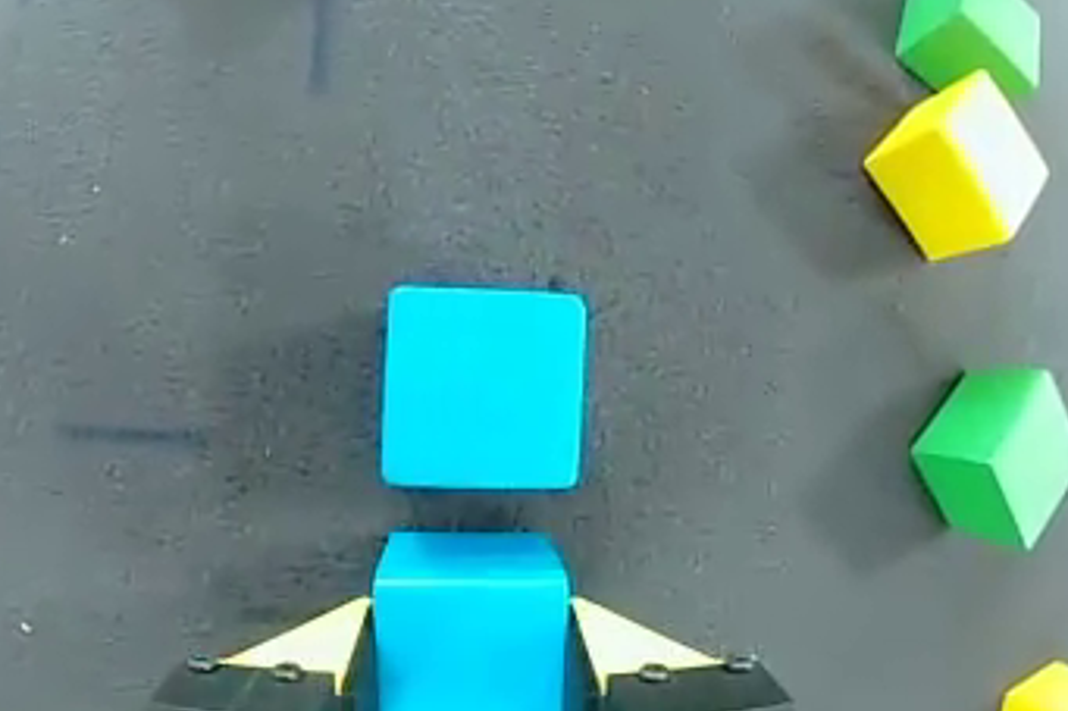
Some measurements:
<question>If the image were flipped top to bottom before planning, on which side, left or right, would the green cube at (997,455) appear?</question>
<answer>Right</answer>
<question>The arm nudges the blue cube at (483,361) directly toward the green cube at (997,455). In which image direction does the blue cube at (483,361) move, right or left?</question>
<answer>Right</answer>
